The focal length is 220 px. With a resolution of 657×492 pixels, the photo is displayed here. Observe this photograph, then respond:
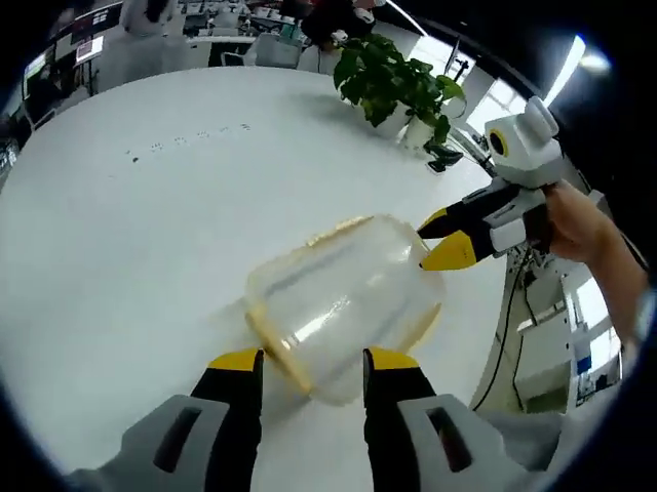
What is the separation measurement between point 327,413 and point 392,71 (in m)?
0.624

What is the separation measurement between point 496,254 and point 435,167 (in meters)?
0.505

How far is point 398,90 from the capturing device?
15.76 inches

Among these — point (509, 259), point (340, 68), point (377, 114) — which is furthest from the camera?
point (509, 259)

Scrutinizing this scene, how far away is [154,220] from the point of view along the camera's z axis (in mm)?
189

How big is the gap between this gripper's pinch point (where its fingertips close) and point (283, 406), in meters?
0.094

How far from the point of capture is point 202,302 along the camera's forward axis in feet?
0.564

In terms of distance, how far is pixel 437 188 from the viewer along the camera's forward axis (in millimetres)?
487

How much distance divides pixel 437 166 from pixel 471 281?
1.267ft

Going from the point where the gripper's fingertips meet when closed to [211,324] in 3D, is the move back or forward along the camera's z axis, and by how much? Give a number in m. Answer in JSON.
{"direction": "forward", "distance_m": 0.041}

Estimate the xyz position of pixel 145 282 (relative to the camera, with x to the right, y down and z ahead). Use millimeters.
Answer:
(-172, 33, 155)

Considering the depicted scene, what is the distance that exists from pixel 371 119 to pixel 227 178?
44.1 cm

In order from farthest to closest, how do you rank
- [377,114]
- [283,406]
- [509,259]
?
[509,259] > [377,114] > [283,406]

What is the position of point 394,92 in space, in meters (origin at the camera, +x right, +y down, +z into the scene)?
(0.172, -0.380, 0.409)

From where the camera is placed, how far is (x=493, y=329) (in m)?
0.294

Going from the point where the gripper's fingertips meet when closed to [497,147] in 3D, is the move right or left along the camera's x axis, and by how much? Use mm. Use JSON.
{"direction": "right", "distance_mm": 174}

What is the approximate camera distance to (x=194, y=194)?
22.7 centimetres

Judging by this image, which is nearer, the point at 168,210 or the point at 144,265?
the point at 144,265

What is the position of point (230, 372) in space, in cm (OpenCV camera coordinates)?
(-4.1, 5.4, 7.7)

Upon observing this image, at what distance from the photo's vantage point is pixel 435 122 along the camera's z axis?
44.8 cm

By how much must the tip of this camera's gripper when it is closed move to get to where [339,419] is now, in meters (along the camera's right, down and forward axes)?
(0.017, 0.108, 0.031)

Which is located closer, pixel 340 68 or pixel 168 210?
pixel 168 210

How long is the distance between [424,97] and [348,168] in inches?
12.30

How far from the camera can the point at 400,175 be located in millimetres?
435

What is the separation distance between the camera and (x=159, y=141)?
0.250 meters

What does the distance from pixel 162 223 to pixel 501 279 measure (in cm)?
65.2

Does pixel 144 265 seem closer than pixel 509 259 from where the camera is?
Yes
